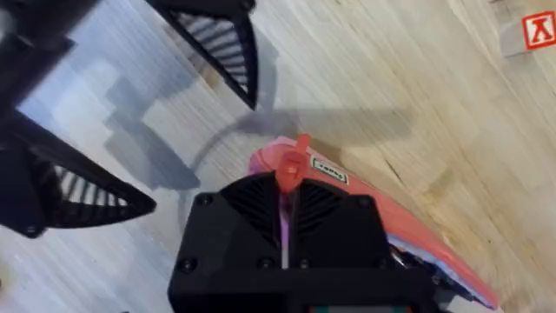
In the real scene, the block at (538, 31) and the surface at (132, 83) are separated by 0.371 m, point to point.
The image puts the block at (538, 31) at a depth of 0.279 m.
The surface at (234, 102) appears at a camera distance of 0.308 m.
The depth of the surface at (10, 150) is 0.159 m.
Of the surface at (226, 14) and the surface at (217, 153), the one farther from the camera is the surface at (217, 153).
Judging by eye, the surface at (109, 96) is 0.305 m from the camera.
